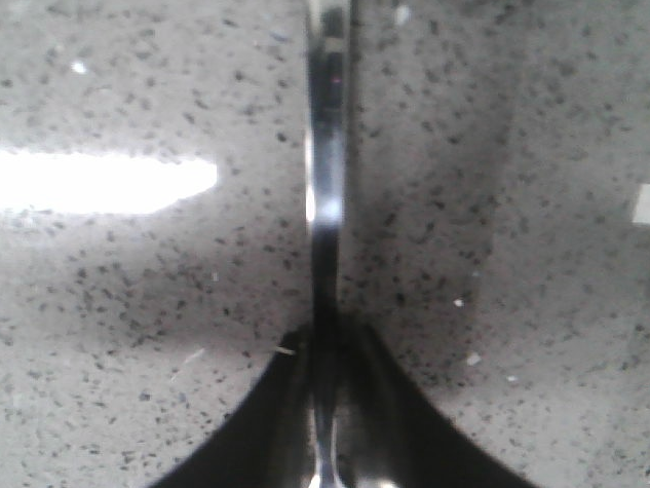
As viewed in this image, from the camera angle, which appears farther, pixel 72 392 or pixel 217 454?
pixel 72 392

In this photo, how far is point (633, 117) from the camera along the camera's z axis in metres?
0.112

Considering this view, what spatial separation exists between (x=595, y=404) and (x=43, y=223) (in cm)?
14.5

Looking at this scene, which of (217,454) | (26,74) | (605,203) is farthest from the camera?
(605,203)

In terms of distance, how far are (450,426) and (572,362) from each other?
0.074 m

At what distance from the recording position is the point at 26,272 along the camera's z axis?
11.1 cm

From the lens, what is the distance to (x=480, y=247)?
120 millimetres

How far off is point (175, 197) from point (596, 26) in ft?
0.312

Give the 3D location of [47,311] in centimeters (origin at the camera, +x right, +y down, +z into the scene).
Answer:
(-6.3, 1.5, 11.5)

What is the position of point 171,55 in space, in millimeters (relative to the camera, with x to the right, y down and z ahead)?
(-30, -37, 99)

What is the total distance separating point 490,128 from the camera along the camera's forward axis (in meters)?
0.110

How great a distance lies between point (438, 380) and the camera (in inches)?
5.21

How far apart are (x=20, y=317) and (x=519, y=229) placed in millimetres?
116

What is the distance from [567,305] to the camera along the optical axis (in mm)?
128

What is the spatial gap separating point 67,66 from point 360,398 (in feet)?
0.288

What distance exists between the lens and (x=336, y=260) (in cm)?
11.7

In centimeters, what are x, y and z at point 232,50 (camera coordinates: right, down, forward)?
(-1.8, -3.8, 9.9)

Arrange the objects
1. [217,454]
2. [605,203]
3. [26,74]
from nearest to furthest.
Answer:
[217,454] < [26,74] < [605,203]

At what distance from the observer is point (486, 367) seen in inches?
5.22

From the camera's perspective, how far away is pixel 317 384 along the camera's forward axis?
127 mm

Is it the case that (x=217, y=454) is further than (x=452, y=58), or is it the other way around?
(x=452, y=58)

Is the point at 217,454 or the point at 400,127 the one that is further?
the point at 400,127

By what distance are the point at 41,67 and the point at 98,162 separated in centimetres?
2.0
